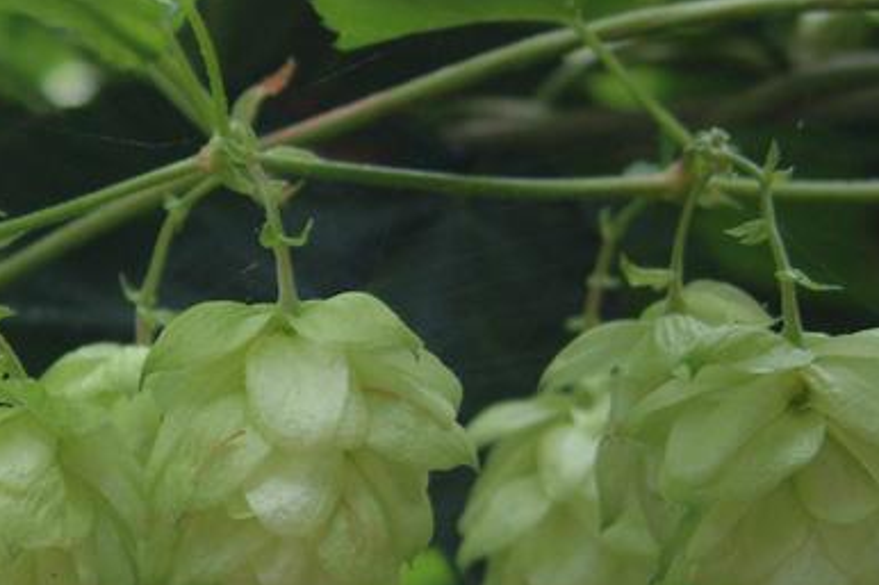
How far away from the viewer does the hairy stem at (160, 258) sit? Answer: 292 mm, roughly.
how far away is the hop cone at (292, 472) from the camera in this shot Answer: The camera is 260 mm from the hop cone at (292, 472).
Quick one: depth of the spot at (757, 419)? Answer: It's about 259 mm away.
